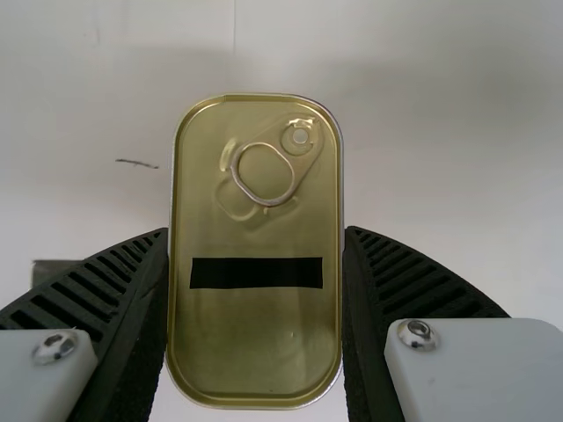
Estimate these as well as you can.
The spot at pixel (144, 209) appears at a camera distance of 19 cm.
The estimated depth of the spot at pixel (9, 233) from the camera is 18 cm.
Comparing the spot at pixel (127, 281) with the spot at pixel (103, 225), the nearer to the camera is the spot at pixel (127, 281).
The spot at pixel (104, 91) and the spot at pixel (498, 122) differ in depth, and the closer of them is the spot at pixel (104, 91).
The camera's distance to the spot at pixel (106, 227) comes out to 19 cm.
